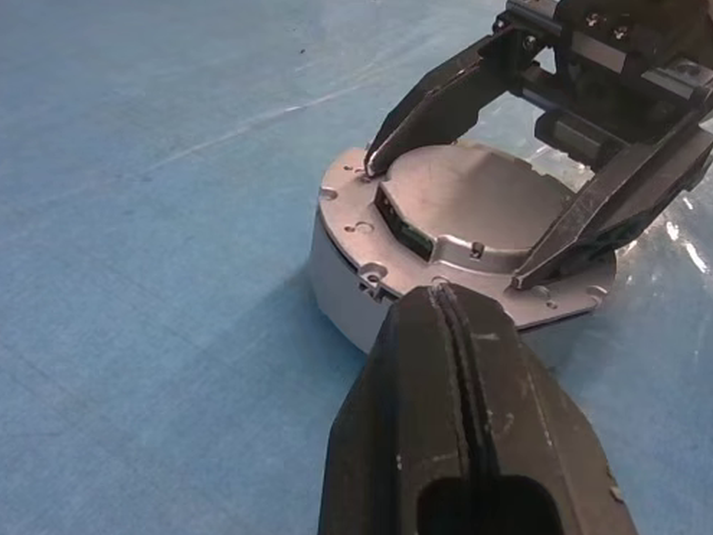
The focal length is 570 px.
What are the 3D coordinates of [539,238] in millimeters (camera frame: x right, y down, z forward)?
(51, -8, 155)

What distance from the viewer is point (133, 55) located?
1.103ft

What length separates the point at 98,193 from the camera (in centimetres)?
22.9

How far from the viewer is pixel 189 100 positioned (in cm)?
30.0

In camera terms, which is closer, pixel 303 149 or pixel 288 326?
pixel 288 326

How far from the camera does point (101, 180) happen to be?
0.236 meters

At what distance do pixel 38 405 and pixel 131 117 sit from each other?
16.9 centimetres

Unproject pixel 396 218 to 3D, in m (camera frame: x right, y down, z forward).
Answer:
(0.012, -0.014, 0.158)

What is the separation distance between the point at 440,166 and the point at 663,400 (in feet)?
0.341

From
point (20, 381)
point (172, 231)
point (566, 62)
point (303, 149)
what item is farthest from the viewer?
point (303, 149)

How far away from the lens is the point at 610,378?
0.182 m

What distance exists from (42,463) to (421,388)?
12.0cm

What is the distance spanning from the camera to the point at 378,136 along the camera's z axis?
0.178 metres

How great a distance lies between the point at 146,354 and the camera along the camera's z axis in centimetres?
17.2

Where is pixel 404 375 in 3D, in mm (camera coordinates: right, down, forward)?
(6, 13, 69)

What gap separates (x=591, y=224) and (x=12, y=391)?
163 mm

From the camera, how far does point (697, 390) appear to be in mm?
183

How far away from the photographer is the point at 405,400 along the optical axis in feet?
0.216

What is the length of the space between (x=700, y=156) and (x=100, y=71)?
11.77 inches

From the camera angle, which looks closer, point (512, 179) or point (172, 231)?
point (512, 179)

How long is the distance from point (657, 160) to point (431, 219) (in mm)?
66

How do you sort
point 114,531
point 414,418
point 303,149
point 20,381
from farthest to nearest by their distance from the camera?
point 303,149 → point 20,381 → point 114,531 → point 414,418
